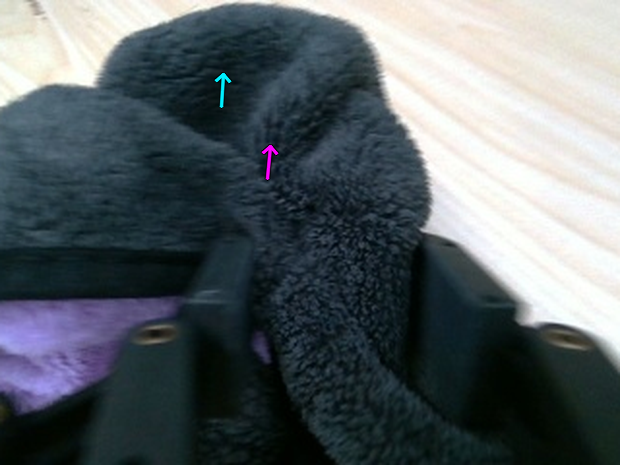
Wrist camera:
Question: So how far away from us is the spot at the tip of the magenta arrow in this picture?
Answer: 10.1 centimeters.

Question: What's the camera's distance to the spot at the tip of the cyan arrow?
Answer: 11.1 centimeters.

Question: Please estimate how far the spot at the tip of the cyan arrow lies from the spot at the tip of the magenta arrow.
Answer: 2.7 centimeters.

